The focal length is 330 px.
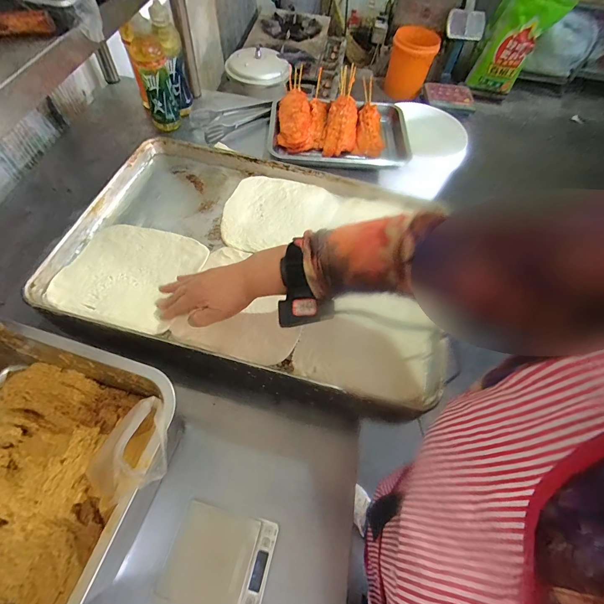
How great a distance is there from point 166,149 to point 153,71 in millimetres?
225

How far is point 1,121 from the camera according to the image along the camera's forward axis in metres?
0.710

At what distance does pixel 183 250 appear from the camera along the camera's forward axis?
1.799ft

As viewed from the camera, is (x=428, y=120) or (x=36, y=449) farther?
(x=428, y=120)

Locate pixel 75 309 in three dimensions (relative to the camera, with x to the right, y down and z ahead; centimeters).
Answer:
(-32.7, 1.1, 48.2)

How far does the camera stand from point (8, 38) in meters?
0.447

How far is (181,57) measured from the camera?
2.643ft

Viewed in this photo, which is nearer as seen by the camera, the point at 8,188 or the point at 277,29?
the point at 8,188

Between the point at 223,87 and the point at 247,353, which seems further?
the point at 223,87

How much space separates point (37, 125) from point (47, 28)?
422 mm

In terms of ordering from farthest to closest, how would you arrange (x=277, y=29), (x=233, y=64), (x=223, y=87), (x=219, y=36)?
1. (x=277, y=29)
2. (x=223, y=87)
3. (x=219, y=36)
4. (x=233, y=64)

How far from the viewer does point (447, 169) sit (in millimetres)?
1084

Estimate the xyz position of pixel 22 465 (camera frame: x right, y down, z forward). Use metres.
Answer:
(-0.340, 0.200, 0.408)

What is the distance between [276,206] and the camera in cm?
61.9

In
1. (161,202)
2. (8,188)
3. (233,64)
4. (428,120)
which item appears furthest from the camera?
(233,64)

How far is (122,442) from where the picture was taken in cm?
33.3

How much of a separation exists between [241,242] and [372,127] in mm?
556

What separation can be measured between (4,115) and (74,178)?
0.569ft

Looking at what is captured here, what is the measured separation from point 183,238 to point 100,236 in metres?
0.131

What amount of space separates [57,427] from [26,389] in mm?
73

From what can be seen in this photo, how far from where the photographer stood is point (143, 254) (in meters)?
0.542

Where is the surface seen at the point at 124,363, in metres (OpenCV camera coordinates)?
(-0.209, 0.073, 0.393)

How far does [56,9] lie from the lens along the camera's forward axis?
1.512ft
